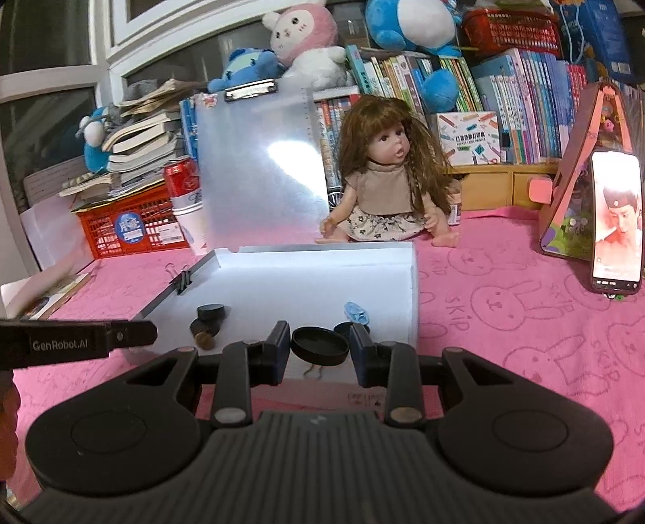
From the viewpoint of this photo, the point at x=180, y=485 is thirty-four millimetres away.
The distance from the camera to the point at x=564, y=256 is three hundred fifteen millimetres.
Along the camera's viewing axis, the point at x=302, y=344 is one hundred forty millimetres out.
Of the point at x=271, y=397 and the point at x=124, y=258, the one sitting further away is the point at x=124, y=258.
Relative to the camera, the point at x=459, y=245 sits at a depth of four hundred eleven millimetres.
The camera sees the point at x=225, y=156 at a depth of five hundred seven millimetres.
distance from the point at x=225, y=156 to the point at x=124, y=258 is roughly three hundred fifty-eight millimetres
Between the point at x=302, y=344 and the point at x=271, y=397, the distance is one hundred eight millimetres.
